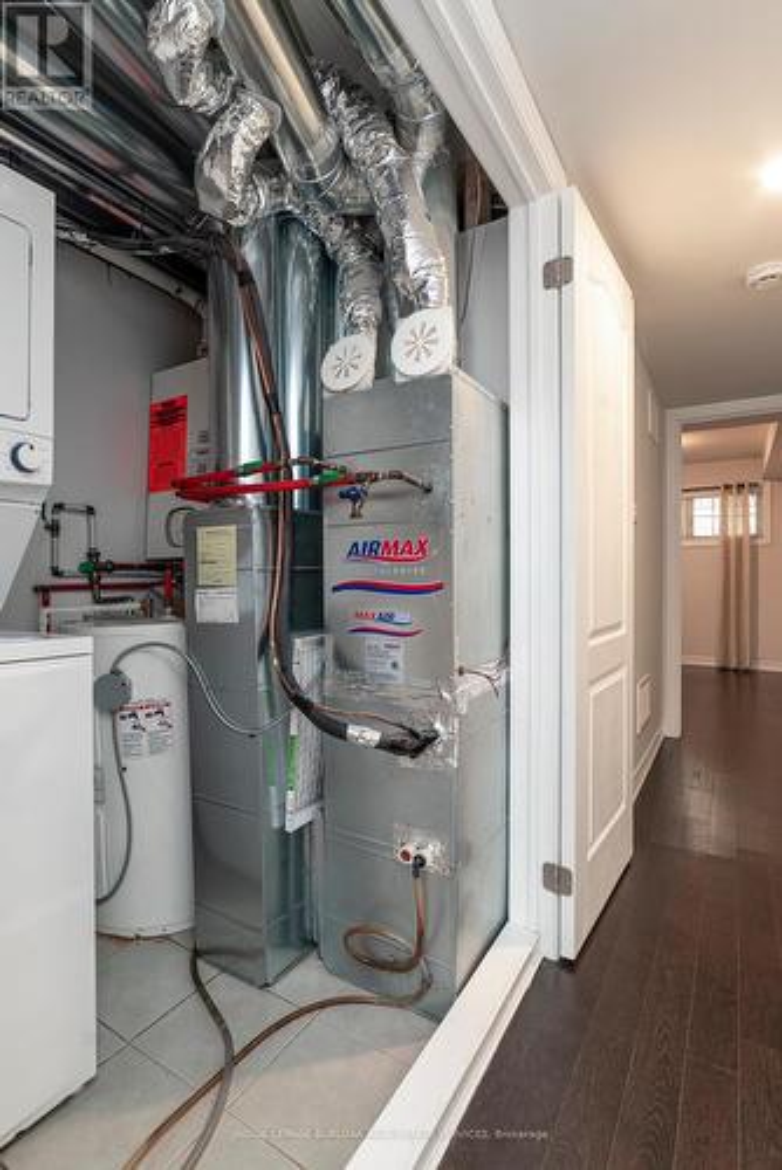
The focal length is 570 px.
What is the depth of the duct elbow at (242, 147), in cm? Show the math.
Endpoints: (250, 90), (217, 219)
Physical size ≈ 32.5 cm
Size in the image = √((250 - 217)² + (219 - 90)²) = 133 px
Depth = focal length · physical size / size in the image = 570 · 32.5 / 133 = 139.3 cm
